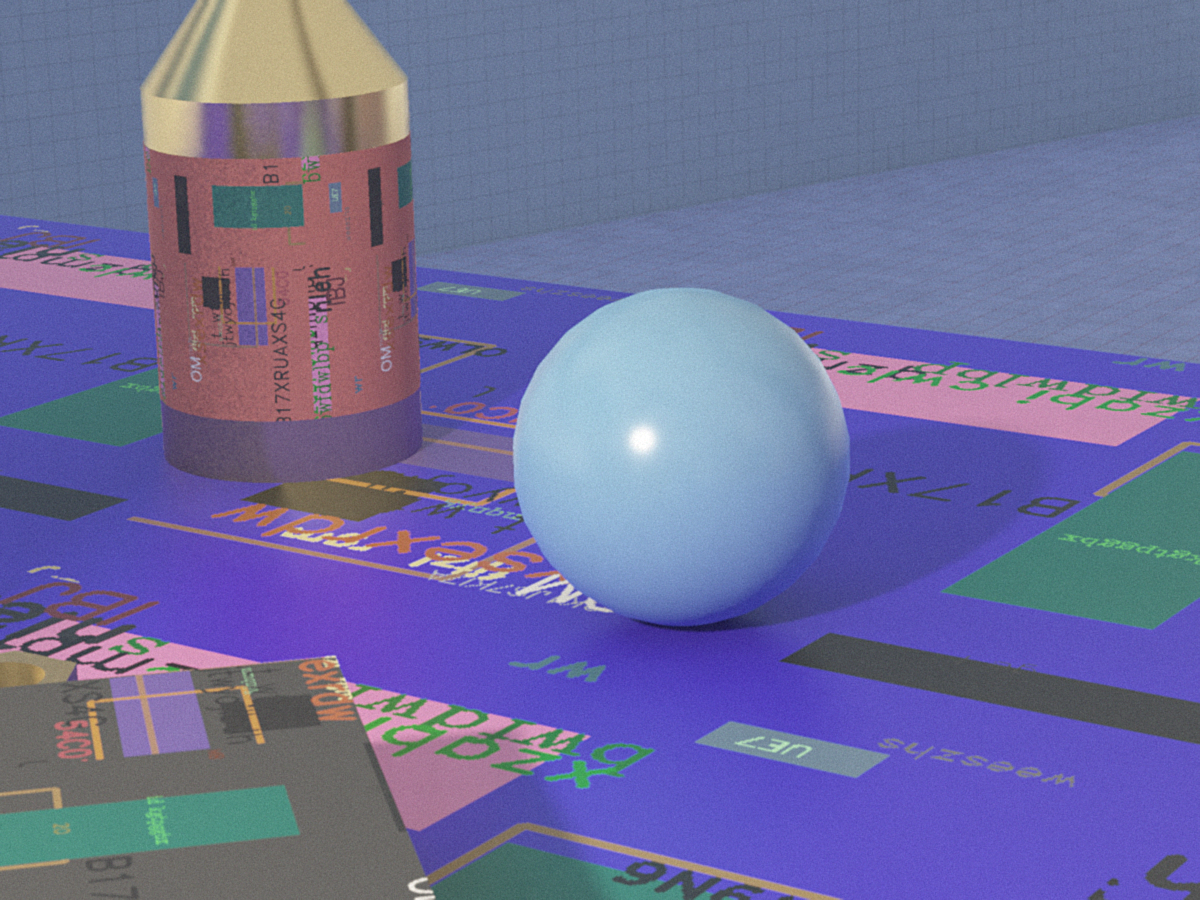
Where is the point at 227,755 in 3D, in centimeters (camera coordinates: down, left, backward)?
(4.6, 5.6, -45.1)

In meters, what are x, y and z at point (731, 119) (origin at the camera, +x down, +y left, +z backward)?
(-0.482, -0.192, -4.397)

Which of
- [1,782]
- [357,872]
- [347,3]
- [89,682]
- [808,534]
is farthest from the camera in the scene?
[347,3]

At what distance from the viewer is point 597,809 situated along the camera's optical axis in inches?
20.06

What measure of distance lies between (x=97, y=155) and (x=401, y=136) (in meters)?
3.114

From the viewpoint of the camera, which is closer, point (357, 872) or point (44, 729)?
point (357, 872)

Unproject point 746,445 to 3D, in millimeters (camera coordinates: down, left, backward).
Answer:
(-1, -27, -565)

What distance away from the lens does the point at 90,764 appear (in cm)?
44.8

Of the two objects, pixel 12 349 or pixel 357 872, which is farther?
pixel 12 349

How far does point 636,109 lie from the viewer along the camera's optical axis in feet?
14.045

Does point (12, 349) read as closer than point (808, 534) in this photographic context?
No

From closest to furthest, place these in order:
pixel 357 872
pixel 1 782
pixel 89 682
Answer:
1. pixel 357 872
2. pixel 1 782
3. pixel 89 682

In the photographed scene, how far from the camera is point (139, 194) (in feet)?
12.470

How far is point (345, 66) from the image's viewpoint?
69.2 cm

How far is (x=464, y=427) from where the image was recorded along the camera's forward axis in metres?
0.750

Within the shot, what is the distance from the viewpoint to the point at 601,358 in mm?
574

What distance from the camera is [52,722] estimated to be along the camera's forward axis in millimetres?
466

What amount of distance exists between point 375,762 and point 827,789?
10.1 cm

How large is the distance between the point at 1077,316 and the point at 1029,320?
6.2cm

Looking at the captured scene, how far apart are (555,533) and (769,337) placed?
5.6 cm

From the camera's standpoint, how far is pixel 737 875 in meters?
0.482

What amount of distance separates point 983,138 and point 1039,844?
4.312 metres

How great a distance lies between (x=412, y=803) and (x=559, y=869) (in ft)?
0.127
